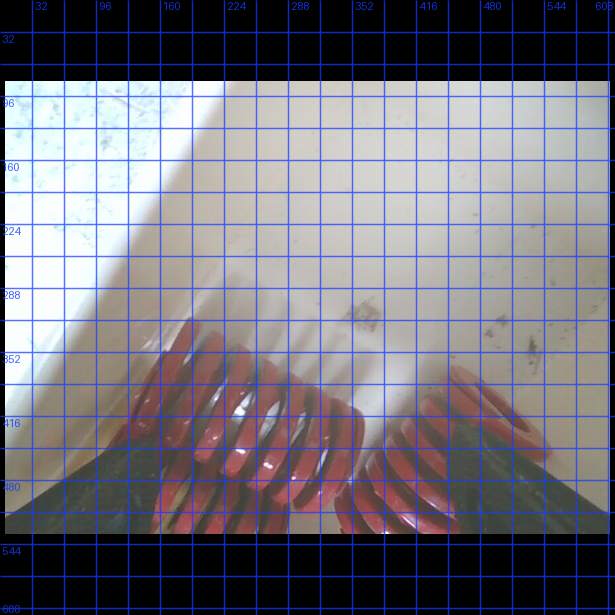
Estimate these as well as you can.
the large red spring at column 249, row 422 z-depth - 0.103 m
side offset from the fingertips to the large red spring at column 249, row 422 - left by 0.011 m
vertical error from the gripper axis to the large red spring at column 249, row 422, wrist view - up by 0.001 m
